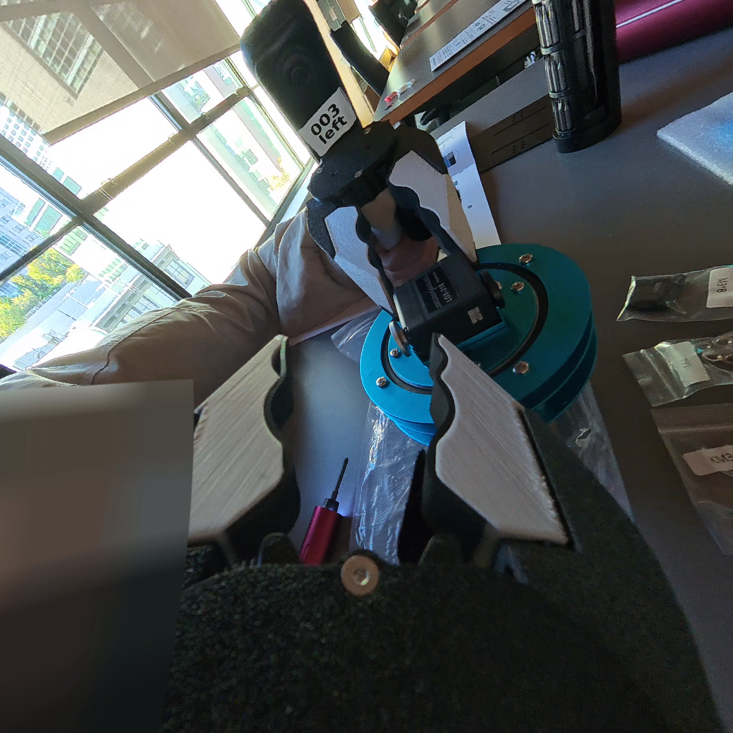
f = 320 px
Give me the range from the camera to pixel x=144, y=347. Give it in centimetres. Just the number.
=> 32.8
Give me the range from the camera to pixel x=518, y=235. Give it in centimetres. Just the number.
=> 30.5
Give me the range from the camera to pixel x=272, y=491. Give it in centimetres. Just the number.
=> 6.9
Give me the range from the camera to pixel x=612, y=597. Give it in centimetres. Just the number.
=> 5.2
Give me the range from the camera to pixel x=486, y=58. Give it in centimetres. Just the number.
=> 83.8
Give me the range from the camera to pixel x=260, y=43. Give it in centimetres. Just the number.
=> 17.5
